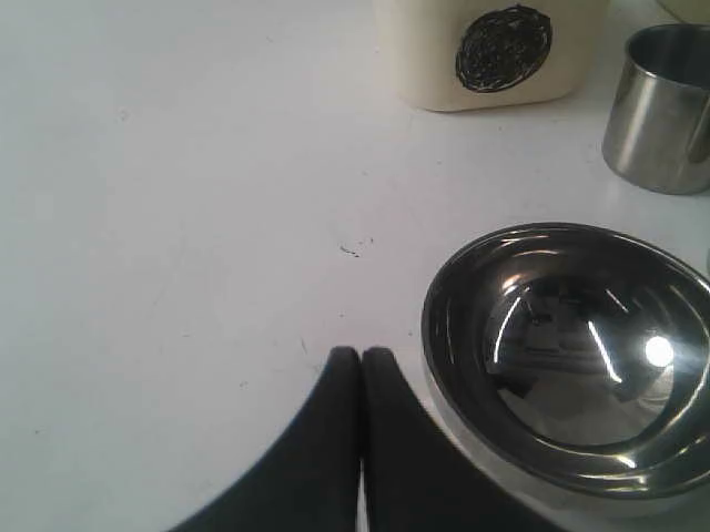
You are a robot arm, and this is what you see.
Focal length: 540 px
The steel bowl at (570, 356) sideways from the fingers: how far?
=> 0.09 m right, approximately.
Relative to the gripper, how far over to the left or right is the circle bin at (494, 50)?
=> Probably 0.10 m right.
0.06 m forward along the gripper axis — would that still leave it short of the steel bowl?
=> Yes.
If we only count the gripper's forward direction, how far is the circle bin from the fingertips?
=> That'd be 0.30 m.
In the wrist camera, up or down from the end effector centerline, how far is the circle bin?
=> Should be 0.06 m up.
